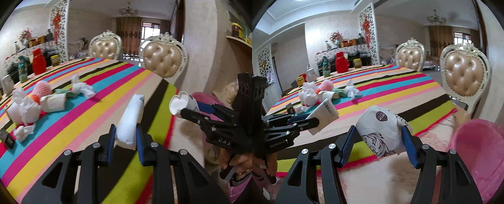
Quick one: the striped tablecloth at (88, 109) or the flattened white paper cup at (131, 121), which is farther out from the camera?

The striped tablecloth

Please determine how far apart the flattened white paper cup at (131, 121) and the striped tablecloth at (88, 109) are.

About 17.9 centimeters

What is the depth value of the spot at (116, 168)?

About 14.0 centimeters

What depth does the camera see the spot at (105, 159) at?

About 6.2 centimeters

Next: the spot at (120, 97) or the spot at (68, 60), which is closer to the camera?

The spot at (120, 97)

